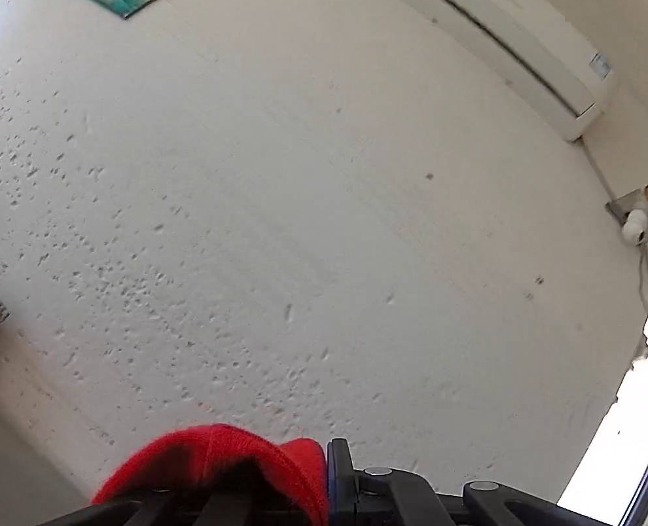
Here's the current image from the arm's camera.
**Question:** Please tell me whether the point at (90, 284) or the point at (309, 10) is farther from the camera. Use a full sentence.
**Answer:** Comparing the point at (90, 284) with the point at (309, 10), the object at greater depth is the point at (309, 10).

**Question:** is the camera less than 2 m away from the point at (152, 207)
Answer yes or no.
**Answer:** Yes

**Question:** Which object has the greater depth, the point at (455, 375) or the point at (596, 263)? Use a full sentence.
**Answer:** Out of the point at (455, 375) and the point at (596, 263), the one further from the camera is the point at (596, 263).

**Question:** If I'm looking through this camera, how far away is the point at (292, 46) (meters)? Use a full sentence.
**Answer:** The distance between the lens and the point at (292, 46) is 1.2 m.

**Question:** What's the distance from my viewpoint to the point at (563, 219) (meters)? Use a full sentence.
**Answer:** The distance between the camera and the point at (563, 219) comes out to 1.3 m.

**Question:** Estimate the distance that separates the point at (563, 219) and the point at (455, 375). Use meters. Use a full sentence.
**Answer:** Going straight from the point at (563, 219) to the point at (455, 375) covers 0.6 m.

